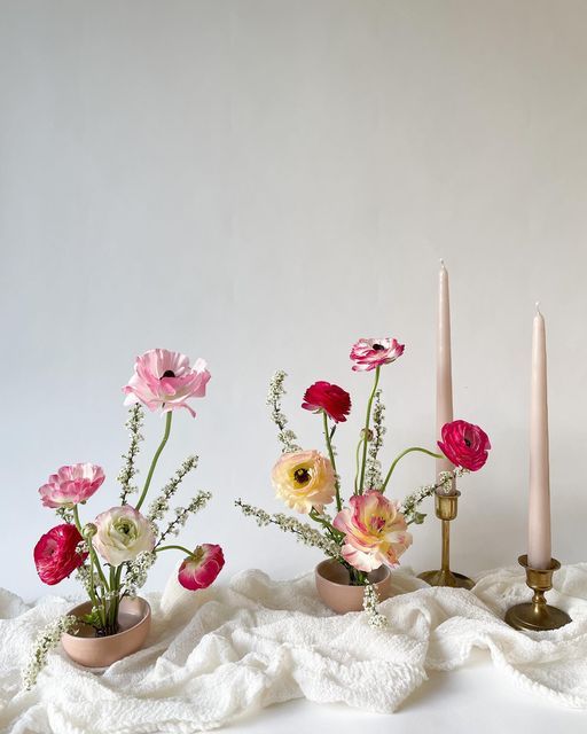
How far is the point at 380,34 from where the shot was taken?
3.20ft

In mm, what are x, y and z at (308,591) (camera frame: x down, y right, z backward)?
(284, 20, -835)

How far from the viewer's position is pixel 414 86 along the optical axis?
0.99 m

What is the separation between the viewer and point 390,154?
0.99 meters

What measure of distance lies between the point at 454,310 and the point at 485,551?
366 millimetres

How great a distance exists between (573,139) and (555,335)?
300 mm

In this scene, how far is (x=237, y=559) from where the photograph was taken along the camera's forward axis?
3.16ft

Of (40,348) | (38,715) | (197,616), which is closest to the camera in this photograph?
(38,715)

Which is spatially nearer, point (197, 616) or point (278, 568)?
point (197, 616)

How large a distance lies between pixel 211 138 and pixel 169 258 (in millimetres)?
186

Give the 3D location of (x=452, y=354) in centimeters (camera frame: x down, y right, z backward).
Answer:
(-2, 24, -102)

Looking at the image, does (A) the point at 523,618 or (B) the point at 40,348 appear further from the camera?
(B) the point at 40,348

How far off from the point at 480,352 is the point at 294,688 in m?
0.58

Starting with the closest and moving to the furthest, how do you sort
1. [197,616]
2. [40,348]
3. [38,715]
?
1. [38,715]
2. [197,616]
3. [40,348]

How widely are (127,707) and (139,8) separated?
0.88 m

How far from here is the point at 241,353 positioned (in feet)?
3.23

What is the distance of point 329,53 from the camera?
971 mm

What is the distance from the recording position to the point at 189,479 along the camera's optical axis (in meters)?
0.98

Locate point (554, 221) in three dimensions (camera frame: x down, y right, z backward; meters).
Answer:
(-0.22, 0.40, -1.01)

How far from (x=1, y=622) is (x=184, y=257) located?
0.53 metres

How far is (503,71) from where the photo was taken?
991 mm

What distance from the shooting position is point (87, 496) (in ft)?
2.14

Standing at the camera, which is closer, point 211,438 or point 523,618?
point 523,618
